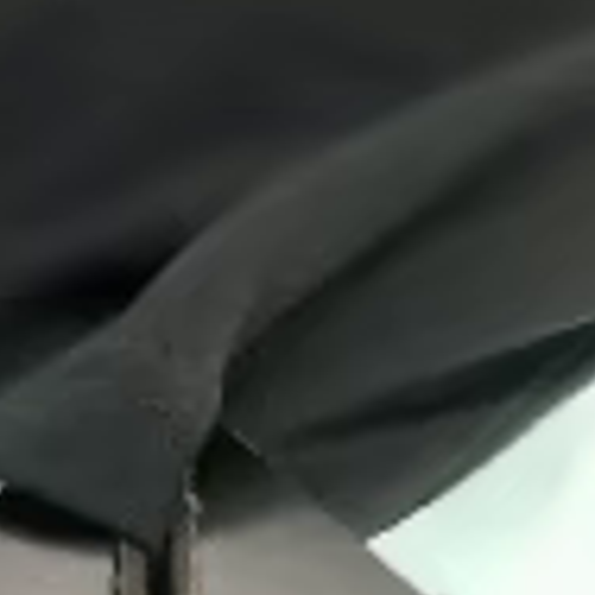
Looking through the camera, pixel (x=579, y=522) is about 40.1 centimetres away.
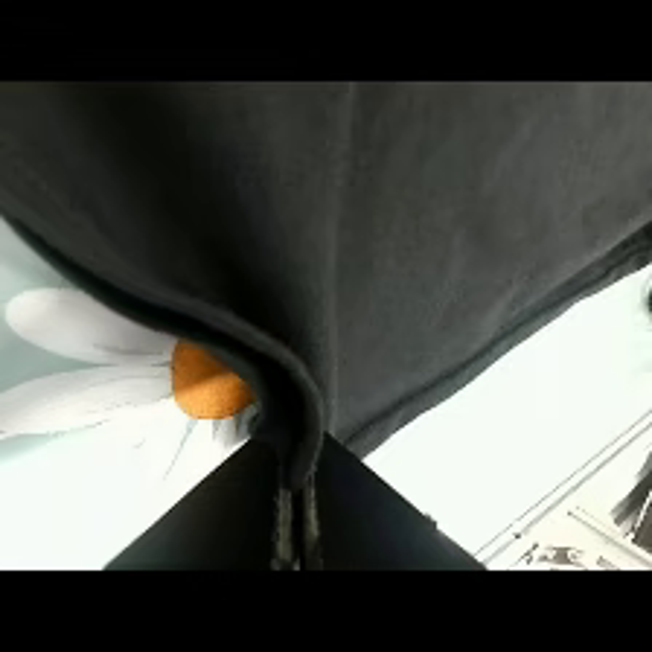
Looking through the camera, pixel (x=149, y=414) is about 16.0 centimetres away.
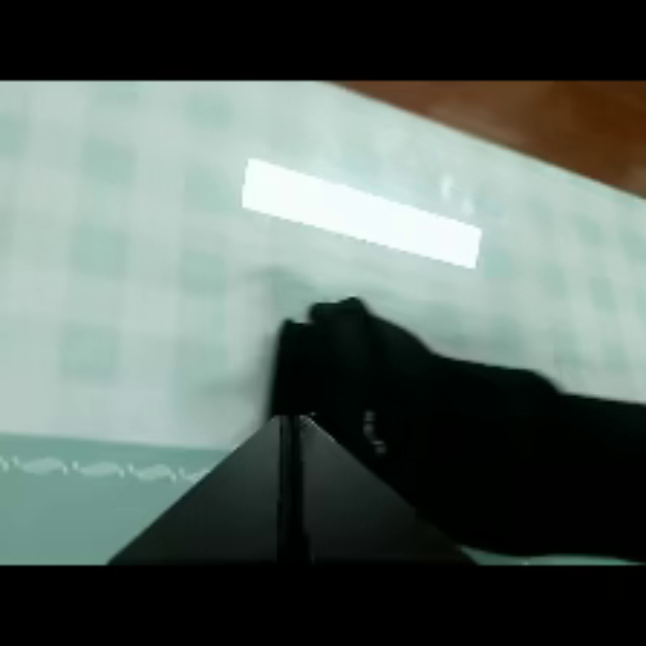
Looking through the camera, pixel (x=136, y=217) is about 50.8 centimetres away.
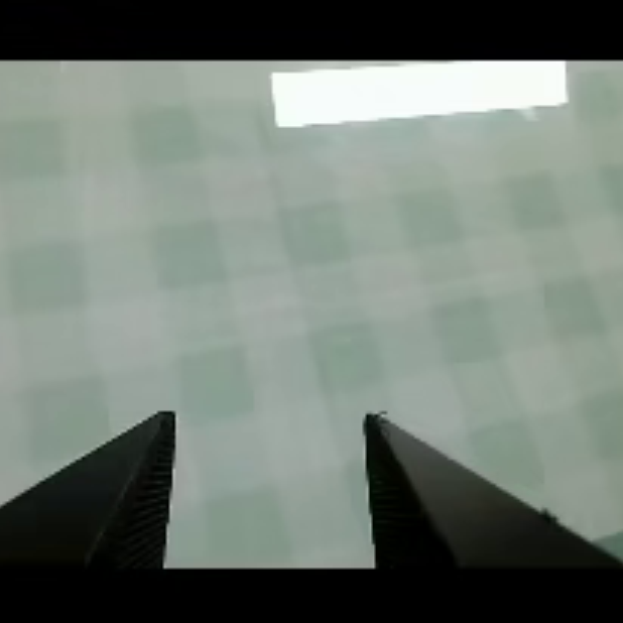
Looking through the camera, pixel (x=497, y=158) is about 48.4 centimetres away.
